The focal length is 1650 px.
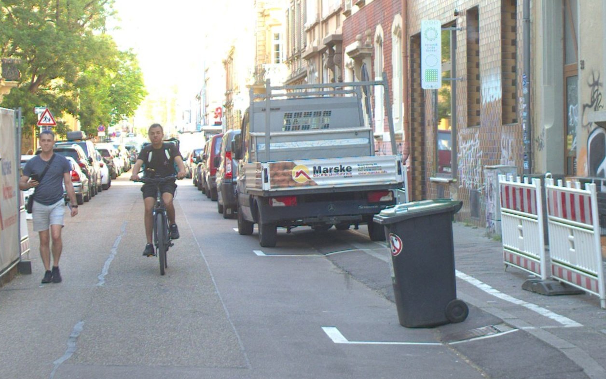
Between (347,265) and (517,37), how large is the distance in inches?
229

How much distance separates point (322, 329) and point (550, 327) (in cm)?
195

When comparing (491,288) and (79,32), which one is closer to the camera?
(491,288)

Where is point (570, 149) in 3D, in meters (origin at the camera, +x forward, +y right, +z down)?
(22.95, 3.68, -0.54)

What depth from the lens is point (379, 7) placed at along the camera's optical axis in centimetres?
4307

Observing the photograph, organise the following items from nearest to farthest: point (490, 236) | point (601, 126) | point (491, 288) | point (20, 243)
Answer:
1. point (491, 288)
2. point (20, 243)
3. point (601, 126)
4. point (490, 236)

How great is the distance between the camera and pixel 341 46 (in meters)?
52.0

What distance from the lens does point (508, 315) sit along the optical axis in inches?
575

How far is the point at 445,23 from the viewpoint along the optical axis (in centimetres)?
2910

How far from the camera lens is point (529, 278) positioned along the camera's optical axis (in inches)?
711

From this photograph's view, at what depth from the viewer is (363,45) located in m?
46.8

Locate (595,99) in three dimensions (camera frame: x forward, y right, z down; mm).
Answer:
(20945, 3678, -1126)

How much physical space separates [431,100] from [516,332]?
21760mm

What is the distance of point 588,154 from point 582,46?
2.11 m

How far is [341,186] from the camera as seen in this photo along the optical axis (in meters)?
24.2

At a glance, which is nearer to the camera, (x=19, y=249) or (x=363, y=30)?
(x=19, y=249)

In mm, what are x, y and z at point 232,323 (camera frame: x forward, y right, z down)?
(14445, -613, 1164)

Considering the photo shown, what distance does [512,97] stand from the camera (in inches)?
1023

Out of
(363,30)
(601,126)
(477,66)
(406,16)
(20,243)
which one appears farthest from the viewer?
(363,30)

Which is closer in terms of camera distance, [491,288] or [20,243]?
[491,288]

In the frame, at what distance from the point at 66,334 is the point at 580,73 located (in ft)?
37.9

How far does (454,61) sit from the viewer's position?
29.1 meters

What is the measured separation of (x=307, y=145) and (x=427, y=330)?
12.0 m
